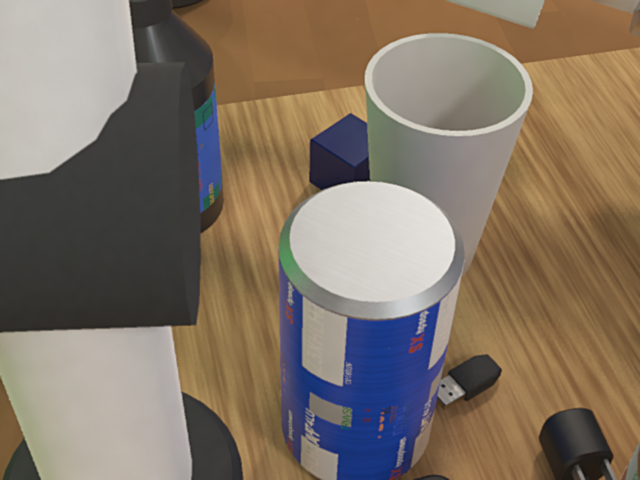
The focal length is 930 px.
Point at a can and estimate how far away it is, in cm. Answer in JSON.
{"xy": [364, 327], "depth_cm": 31.3}
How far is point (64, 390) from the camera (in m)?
0.267
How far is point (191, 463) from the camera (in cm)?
36.4
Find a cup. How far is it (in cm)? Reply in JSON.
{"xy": [447, 101], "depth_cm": 45.7}
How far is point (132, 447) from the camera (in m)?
0.299
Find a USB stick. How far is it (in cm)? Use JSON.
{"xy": [468, 380], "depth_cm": 42.5}
